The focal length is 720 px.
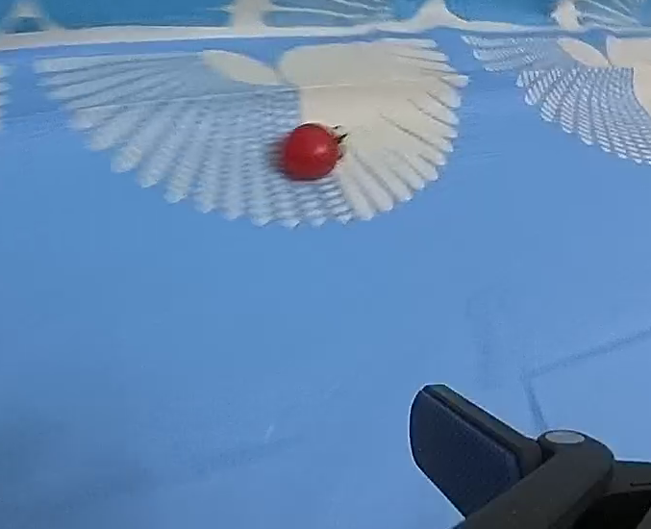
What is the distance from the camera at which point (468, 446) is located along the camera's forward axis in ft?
0.396

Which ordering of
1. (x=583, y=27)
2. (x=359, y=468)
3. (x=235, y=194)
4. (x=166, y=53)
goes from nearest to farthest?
(x=359, y=468) → (x=235, y=194) → (x=166, y=53) → (x=583, y=27)

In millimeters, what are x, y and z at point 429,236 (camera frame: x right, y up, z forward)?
(59, 15, 401)

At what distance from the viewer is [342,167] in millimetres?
412

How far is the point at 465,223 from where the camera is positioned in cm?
41.4

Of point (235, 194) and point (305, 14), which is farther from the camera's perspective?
point (305, 14)

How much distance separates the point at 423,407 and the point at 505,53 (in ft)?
1.434

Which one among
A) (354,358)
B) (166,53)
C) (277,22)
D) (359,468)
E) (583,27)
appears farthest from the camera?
(583,27)

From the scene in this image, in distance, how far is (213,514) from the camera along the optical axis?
0.939 ft

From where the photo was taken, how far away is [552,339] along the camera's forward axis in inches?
15.18

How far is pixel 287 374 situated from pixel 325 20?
0.262 m

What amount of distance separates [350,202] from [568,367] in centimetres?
15.4

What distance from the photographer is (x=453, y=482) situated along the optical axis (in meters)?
0.125

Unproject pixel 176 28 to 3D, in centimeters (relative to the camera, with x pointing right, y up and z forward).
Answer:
(-9.2, 15.0, 42.9)

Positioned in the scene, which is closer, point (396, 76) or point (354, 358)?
point (354, 358)

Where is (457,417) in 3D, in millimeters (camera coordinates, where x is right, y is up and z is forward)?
(25, -28, 129)

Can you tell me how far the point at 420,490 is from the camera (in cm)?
31.7

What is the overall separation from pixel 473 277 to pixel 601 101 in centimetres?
22.9

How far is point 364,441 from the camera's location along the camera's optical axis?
324mm

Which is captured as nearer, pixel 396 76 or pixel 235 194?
pixel 235 194

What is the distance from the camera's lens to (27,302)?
1.026 ft

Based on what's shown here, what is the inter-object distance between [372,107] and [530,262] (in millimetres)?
138

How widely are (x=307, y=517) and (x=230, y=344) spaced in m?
0.089
